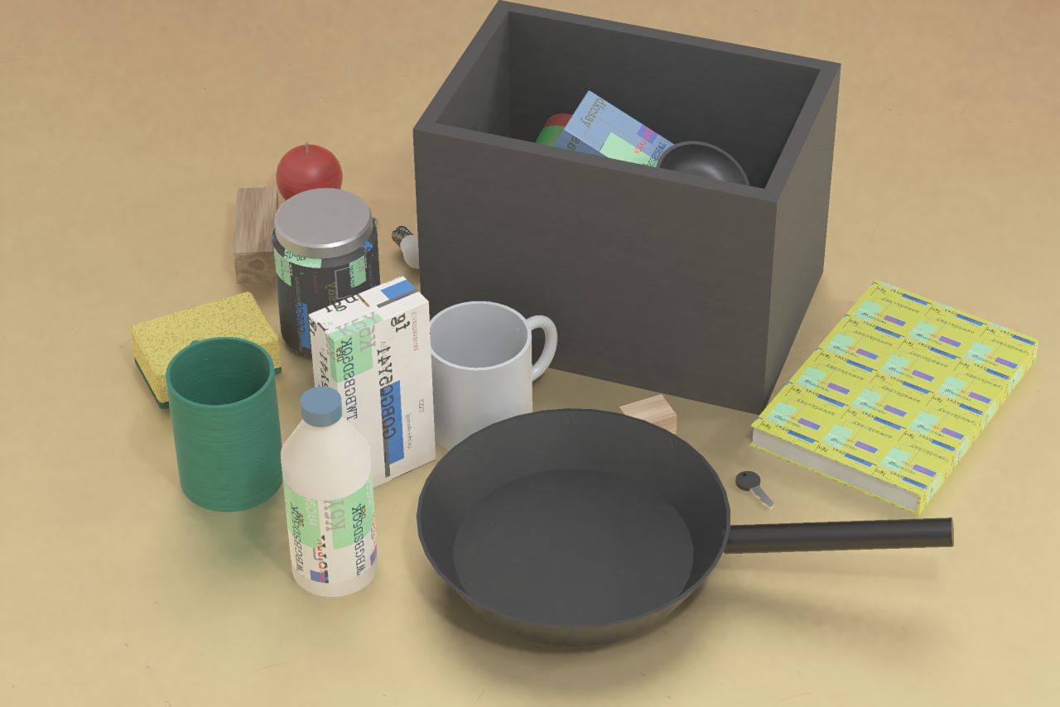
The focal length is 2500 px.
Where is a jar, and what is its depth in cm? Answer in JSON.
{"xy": [321, 257], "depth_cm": 204.2}
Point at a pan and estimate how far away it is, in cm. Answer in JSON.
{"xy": [601, 525], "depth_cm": 195.9}
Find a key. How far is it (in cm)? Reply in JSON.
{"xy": [753, 487], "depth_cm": 199.0}
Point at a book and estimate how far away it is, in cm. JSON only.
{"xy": [894, 396], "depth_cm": 204.4}
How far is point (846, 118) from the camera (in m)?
2.378
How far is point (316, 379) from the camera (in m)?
1.941
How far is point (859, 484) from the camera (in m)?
1.990
